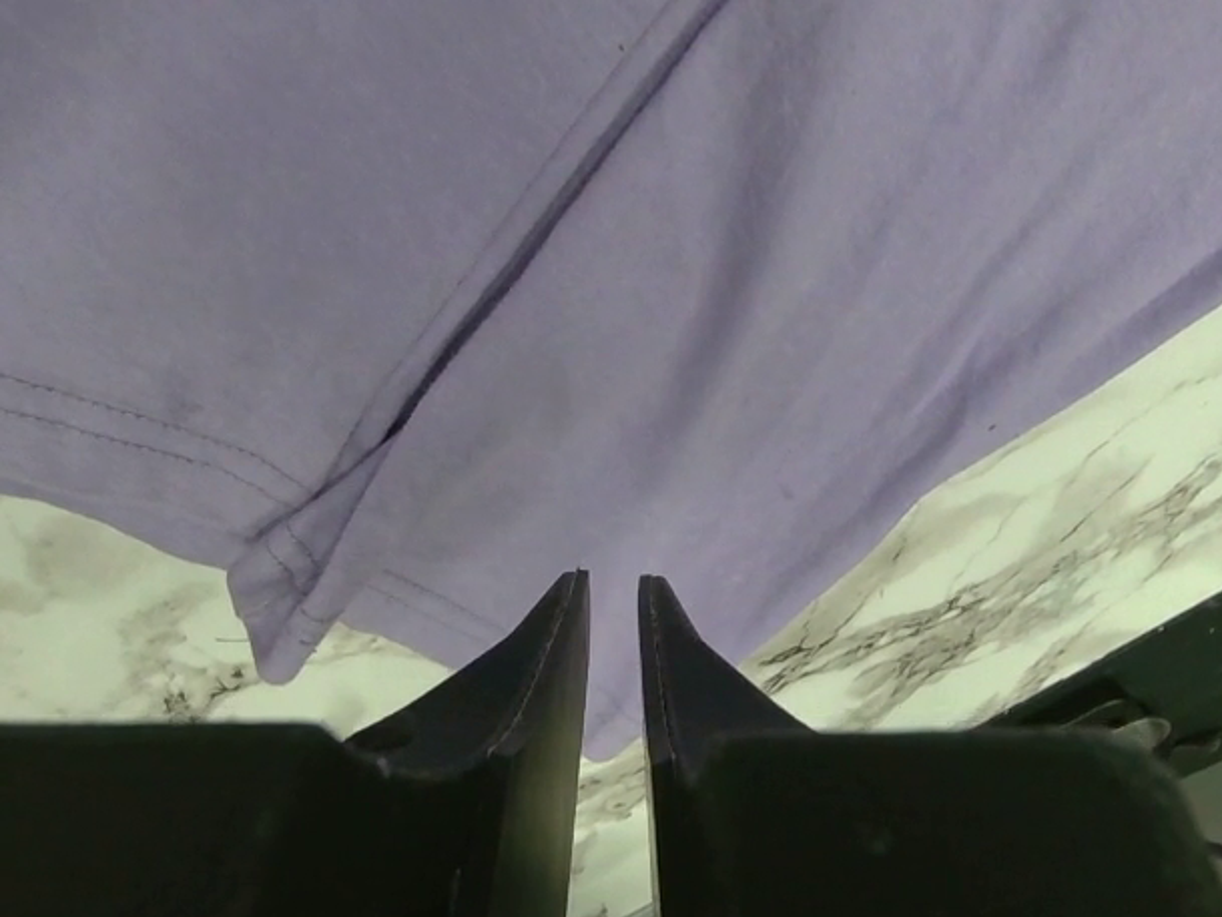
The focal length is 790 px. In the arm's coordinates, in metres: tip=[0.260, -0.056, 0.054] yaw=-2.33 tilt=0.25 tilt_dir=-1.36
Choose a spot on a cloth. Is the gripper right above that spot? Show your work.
Cloth: at (416, 310)
Spot straight below the gripper: (594, 467)
Gap right in the picture ≈ -0.032 m
Gap up in the picture ≈ 0.043 m
Picture right, in the arm's axes = (cos(yaw), sin(yaw)) = (cos(-2.33), sin(-2.33)) = (-0.688, -0.725)
Picture up, in the arm's axes = (-sin(yaw), cos(yaw)) = (0.725, -0.688)
Move = gap right * picture right + gap up * picture up = -0.032 * (-0.688, -0.725) + 0.043 * (0.725, -0.688) = (0.053, -0.006) m
New position = tip + move = (0.260, -0.056) + (0.053, -0.006) = (0.313, -0.062) m
Length of the move = sqrt(0.053^2 + (-0.006)^2) = 0.053 m
Lined up (within 0.02 m)? 0.053 >= 0.02, so no
